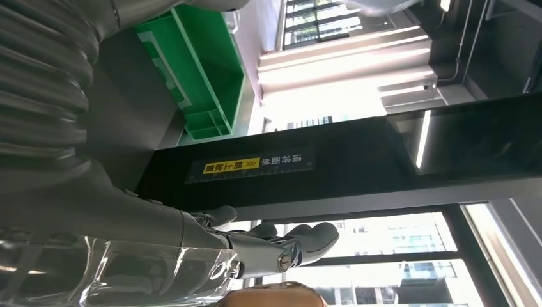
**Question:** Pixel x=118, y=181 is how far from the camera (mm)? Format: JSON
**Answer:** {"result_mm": 416}

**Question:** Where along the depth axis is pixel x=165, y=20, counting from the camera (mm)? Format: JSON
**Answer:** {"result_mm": 481}

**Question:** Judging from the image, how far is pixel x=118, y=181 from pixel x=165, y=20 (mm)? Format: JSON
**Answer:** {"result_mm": 278}

